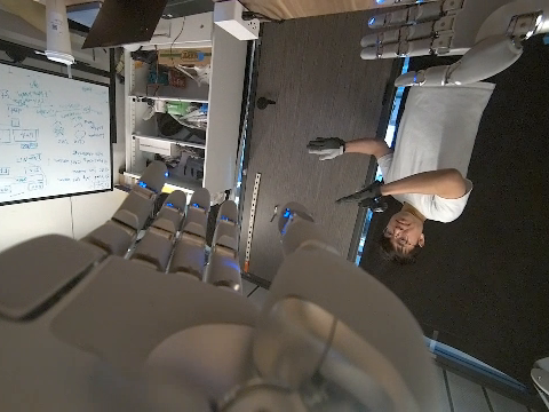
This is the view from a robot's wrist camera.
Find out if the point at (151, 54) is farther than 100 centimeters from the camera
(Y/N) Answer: Y.
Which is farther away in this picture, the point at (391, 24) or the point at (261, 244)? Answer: The point at (261, 244).
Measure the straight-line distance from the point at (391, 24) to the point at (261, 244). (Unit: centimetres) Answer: Around 193 centimeters.
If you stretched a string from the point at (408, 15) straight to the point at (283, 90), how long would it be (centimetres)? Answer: Around 168 centimeters.
